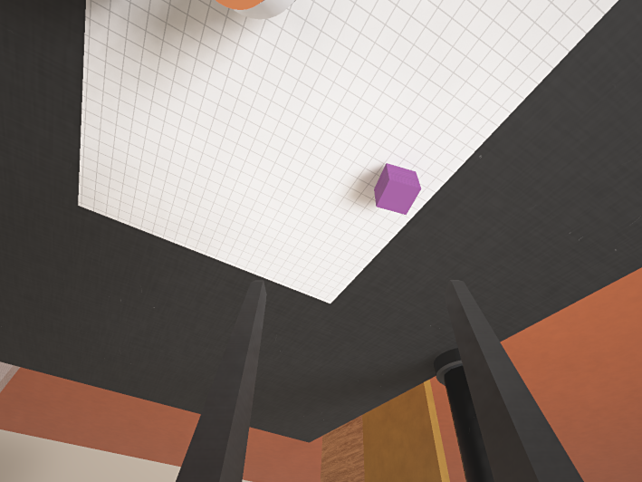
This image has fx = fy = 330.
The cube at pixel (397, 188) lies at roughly 26.5 cm from the camera.
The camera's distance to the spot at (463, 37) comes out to 21.8 cm.
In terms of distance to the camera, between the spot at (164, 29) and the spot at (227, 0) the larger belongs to the spot at (164, 29).
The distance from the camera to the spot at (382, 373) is 53.1 cm.
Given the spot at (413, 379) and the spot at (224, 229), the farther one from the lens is the spot at (413, 379).
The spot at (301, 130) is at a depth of 26.5 cm.
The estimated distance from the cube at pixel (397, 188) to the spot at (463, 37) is 11.0 cm.
